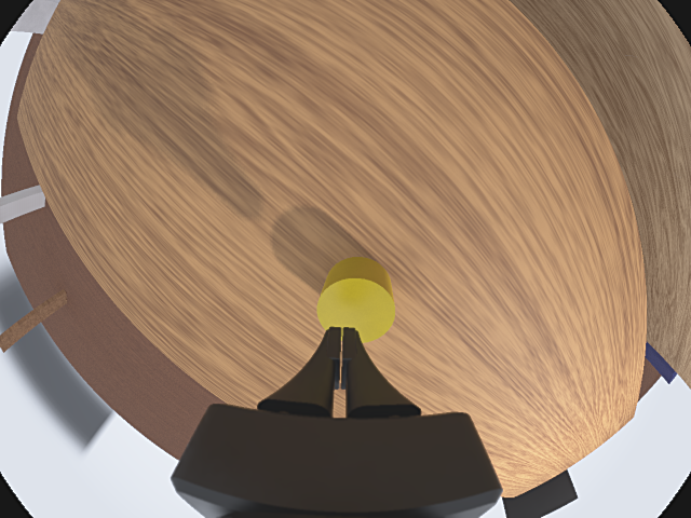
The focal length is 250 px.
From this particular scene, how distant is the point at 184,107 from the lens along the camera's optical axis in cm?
15.3

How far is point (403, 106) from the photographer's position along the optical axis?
0.146m

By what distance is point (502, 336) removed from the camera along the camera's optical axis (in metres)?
0.206

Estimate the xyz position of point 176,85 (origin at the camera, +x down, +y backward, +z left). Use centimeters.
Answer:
(-14.8, -14.6, 14.5)

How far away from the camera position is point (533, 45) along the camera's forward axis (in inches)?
4.27

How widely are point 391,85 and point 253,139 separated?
10.5cm

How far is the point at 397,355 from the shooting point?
0.222m

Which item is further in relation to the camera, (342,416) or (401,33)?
(342,416)

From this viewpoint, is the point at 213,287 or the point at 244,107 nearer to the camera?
the point at 244,107

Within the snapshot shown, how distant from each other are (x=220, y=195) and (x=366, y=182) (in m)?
0.114

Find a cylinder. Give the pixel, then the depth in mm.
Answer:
(357, 298), 160 mm

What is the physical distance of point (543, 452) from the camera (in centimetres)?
32.2

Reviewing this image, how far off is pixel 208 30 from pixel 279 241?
198 millimetres

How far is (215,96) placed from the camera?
0.150 m

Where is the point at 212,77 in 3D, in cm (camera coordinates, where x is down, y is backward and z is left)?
(-14.4, -14.4, 10.6)

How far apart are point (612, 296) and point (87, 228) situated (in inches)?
26.24

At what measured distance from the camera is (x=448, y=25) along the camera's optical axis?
11.6 centimetres

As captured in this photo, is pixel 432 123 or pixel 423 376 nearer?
pixel 432 123
